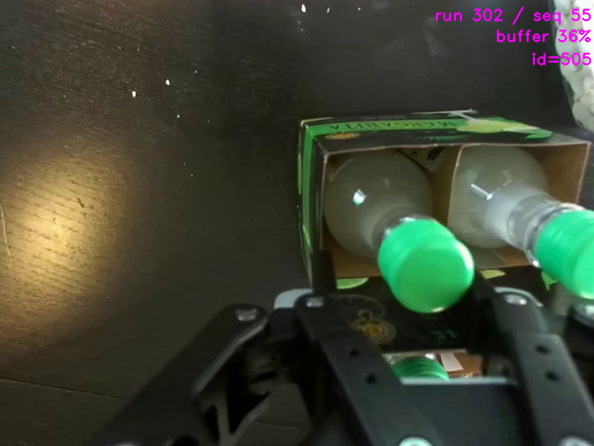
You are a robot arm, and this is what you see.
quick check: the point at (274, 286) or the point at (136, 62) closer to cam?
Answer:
the point at (136, 62)
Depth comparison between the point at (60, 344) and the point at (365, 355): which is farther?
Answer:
the point at (60, 344)
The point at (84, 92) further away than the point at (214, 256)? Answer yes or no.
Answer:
no
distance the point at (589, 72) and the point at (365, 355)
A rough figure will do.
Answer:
0.24 m
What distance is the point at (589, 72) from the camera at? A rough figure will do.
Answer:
0.25 m
